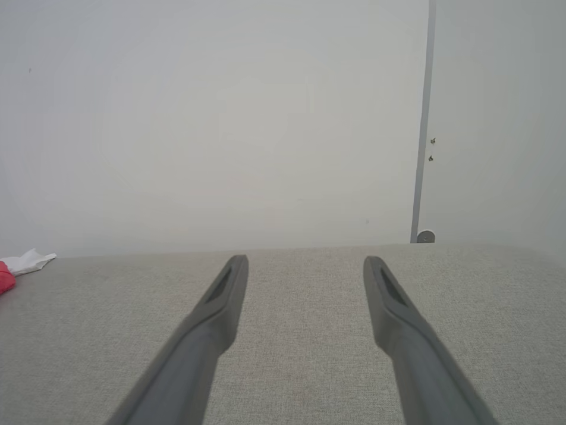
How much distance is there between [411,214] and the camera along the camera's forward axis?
0.625 meters

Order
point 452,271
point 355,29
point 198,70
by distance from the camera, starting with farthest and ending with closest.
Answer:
point 198,70
point 355,29
point 452,271

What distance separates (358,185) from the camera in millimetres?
616

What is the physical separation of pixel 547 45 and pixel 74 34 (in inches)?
34.94

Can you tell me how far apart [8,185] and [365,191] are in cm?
82.7

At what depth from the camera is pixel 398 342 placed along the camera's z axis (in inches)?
2.86

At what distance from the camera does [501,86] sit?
562 mm

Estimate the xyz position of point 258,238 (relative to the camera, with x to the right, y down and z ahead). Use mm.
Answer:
(-56, 62, 688)

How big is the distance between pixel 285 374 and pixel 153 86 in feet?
1.881

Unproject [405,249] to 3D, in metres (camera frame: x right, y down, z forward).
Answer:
(0.190, 0.056, 0.442)

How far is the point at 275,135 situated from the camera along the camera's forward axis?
59.9 centimetres

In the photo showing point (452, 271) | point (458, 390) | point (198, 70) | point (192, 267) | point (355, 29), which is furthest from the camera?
point (198, 70)

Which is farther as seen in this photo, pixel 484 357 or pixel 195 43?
pixel 195 43

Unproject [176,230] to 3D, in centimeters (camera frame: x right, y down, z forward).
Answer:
(-24.7, 4.3, 70.1)

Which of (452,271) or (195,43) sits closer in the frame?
(452,271)

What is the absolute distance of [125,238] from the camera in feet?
2.374

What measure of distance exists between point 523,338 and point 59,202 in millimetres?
890

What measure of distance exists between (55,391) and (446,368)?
34.1 centimetres

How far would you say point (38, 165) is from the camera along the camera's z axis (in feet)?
2.240

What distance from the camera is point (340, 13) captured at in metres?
0.514

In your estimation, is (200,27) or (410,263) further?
(200,27)

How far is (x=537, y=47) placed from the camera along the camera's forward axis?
0.530 meters

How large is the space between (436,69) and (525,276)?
1.386 ft
